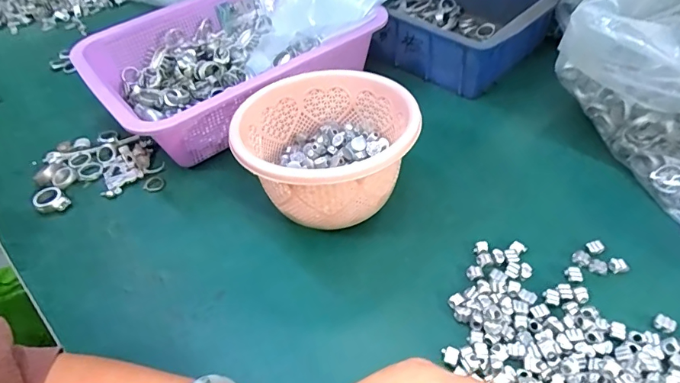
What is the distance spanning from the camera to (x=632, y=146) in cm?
39.4

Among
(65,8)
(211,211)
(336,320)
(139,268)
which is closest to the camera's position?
(336,320)

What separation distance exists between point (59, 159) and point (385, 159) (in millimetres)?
369

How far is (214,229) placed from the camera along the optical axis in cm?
40.5

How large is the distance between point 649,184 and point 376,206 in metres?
0.240

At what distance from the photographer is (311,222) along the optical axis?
37.2 centimetres

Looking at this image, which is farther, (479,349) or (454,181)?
(454,181)

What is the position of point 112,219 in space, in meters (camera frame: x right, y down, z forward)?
(-0.213, 0.026, 0.420)

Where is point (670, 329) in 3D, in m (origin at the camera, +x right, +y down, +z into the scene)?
(0.224, 0.093, 0.303)

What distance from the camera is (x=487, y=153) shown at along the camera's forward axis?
0.446 metres

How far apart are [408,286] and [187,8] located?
42.4 cm

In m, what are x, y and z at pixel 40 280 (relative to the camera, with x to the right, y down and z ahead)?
(-0.255, 0.076, 0.382)

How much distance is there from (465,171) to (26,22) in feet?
2.392

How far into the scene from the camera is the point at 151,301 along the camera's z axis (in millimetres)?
359

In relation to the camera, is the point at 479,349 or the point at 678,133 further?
the point at 678,133

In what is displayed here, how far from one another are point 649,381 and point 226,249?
0.318 metres

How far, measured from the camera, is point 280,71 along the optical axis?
1.411ft

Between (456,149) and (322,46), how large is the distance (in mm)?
170

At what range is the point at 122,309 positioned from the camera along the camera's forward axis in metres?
0.354

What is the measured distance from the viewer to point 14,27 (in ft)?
2.304

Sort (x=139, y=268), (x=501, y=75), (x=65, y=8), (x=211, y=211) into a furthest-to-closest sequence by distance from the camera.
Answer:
(x=65, y=8) > (x=501, y=75) > (x=211, y=211) > (x=139, y=268)

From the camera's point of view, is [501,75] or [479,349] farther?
[501,75]

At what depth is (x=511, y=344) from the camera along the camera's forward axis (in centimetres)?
30.5
